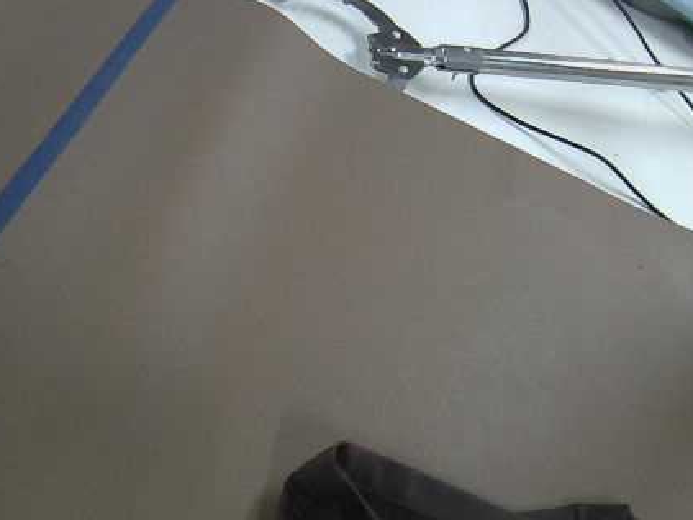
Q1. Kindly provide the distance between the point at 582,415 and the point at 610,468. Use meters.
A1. 0.024 m

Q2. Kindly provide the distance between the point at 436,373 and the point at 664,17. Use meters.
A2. 0.574 m

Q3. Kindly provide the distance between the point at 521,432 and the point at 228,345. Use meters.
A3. 0.129 m

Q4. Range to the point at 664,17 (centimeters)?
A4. 75.3 cm

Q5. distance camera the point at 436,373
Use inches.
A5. 12.8 in

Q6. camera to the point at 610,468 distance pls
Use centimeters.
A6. 33.0 cm

